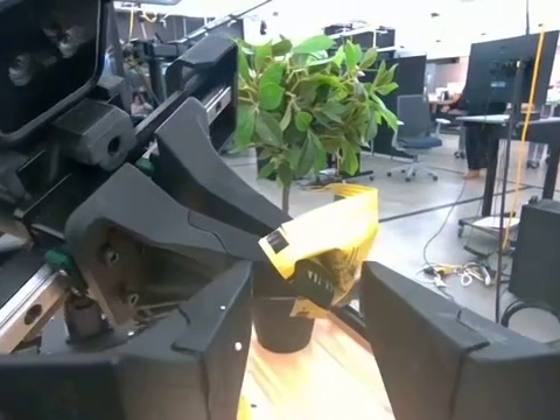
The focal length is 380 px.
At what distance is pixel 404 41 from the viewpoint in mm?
4408

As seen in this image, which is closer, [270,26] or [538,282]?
[538,282]

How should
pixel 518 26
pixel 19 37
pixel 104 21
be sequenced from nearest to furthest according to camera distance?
pixel 19 37 → pixel 104 21 → pixel 518 26

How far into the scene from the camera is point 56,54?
11.4 cm

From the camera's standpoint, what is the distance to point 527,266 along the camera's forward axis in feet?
6.914

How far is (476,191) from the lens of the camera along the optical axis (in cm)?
412.9

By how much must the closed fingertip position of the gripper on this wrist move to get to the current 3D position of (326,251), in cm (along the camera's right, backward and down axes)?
(0.5, -0.4, -0.7)

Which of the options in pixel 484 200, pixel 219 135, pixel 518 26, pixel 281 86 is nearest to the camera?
pixel 219 135

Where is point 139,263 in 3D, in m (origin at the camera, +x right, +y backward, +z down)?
(-0.049, -0.130, 0.018)

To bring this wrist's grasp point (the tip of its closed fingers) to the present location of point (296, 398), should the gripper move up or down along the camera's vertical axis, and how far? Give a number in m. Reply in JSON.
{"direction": "down", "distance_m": 0.209}

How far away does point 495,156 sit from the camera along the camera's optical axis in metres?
3.192

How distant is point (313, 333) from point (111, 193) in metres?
0.519

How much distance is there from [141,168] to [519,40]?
298.9 centimetres

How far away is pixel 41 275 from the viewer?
0.113m

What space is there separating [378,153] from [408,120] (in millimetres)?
1137

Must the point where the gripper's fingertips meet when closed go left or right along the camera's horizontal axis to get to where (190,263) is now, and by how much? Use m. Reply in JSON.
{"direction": "left", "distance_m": 0.040}

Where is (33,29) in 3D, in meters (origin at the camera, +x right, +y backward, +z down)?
(-0.068, -0.103, -0.050)

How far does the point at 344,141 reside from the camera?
0.452 metres

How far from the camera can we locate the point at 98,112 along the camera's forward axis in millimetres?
128

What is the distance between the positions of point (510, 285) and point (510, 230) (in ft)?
2.327

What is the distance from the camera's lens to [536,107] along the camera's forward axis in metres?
2.455

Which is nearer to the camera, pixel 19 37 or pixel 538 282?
pixel 19 37

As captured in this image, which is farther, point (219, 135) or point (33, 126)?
point (219, 135)

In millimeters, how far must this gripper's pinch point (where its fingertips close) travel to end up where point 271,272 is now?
19

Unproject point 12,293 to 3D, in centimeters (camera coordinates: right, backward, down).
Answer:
(-7.8, -10.8, 2.4)

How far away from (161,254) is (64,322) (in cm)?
52.5

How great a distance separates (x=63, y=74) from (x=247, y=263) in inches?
3.41
